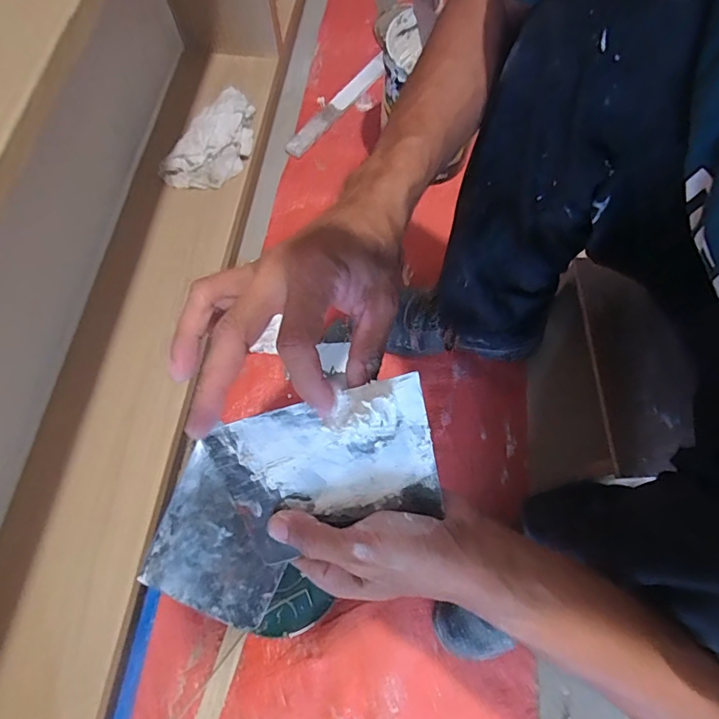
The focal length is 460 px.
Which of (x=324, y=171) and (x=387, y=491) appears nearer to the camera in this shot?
(x=387, y=491)

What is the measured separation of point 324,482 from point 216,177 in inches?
21.64

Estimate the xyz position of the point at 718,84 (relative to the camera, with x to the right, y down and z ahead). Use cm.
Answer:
(16.7, -12.8, 21.4)

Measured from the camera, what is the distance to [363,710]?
54.0 cm

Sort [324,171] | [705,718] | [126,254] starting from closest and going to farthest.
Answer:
[705,718] < [126,254] < [324,171]

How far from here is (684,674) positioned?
239 millimetres

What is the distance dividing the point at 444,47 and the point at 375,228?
0.175 metres

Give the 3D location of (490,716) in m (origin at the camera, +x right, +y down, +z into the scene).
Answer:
(0.155, 0.422, 0.543)

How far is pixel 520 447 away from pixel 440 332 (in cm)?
19.7

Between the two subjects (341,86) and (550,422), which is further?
(341,86)

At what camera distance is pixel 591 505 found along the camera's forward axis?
0.409 meters

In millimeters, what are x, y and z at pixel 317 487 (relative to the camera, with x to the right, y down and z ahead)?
(-26, 78, 282)

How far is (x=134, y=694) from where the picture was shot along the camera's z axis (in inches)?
20.44

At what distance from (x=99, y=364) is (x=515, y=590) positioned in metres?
0.538

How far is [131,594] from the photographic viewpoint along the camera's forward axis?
0.493m

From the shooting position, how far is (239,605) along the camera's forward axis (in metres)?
0.314

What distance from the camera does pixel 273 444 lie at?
28.1 cm

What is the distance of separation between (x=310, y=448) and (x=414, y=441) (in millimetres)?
63

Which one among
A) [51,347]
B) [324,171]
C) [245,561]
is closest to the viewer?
[245,561]

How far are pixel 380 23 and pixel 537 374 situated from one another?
834 millimetres

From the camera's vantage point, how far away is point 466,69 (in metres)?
0.335

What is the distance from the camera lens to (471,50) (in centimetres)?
33.9

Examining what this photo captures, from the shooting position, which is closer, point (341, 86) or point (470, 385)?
point (470, 385)
